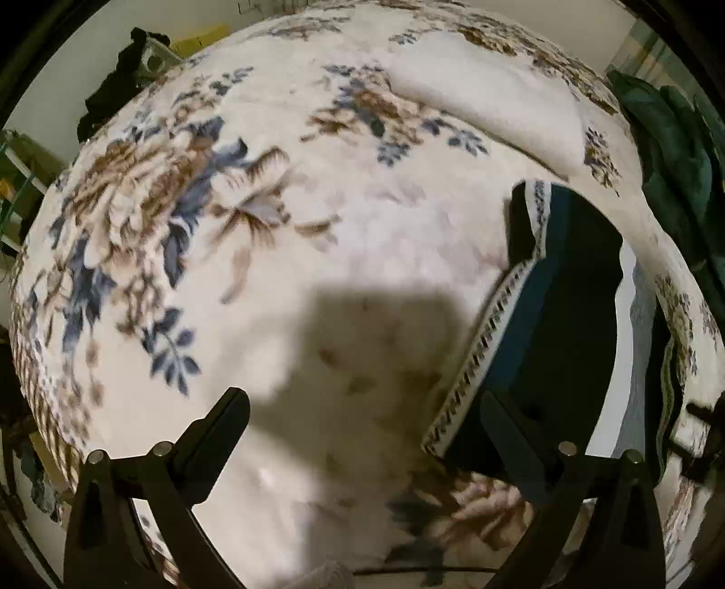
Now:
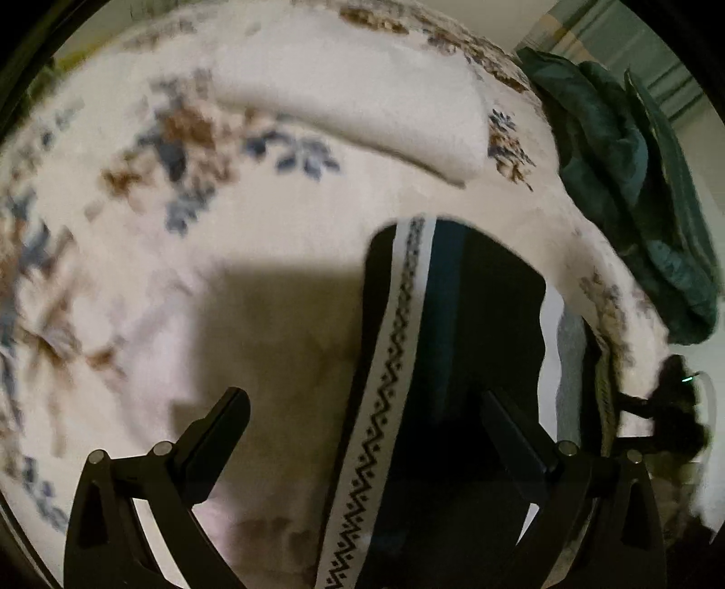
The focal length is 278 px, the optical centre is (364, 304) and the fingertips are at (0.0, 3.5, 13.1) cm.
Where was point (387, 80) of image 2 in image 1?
[516, 97]
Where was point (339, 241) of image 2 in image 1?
[493, 194]
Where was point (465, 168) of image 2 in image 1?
[569, 166]
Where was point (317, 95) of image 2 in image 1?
[471, 102]
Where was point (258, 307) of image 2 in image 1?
[445, 219]
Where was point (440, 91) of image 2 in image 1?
[550, 108]
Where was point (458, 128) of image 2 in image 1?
[564, 136]
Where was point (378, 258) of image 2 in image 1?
[517, 201]
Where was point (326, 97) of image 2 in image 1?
[477, 104]
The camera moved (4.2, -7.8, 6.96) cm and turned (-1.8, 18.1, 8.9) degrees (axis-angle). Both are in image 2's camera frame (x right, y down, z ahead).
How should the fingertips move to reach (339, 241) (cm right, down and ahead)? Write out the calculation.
Same point in image 1: (493, 194)
Lens distortion: too large to triangulate
Depth by eye ≈ 16.7 cm
Right of the camera = (x - centre x) * depth / focal length = (339 - 364) * 16.7 / 278 = -1.5 cm
Down from the camera = (y - centre y) * depth / focal length = (241 - 304) * 16.7 / 278 = -3.8 cm
From the fingertips = (right, down, depth) - fingertips = (-1.5, -3.8, 16.7) - (0.0, 3.5, 13.1) = (-1.5, -7.3, 3.6) cm
Between the fingers? no
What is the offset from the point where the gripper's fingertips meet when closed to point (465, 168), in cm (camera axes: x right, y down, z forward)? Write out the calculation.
Same point in image 1: (569, 166)
Lens distortion: too large to triangulate
Depth by eye ≈ 20.9 cm
Right of the camera ≈ 8.8 cm
Down from the camera ≈ -11.8 cm
From the fingertips = (right, down, depth) - fingertips = (8.8, -11.8, 20.9) - (0.0, 3.5, 13.1) = (8.8, -15.3, 7.8) cm
Between the fingers? no
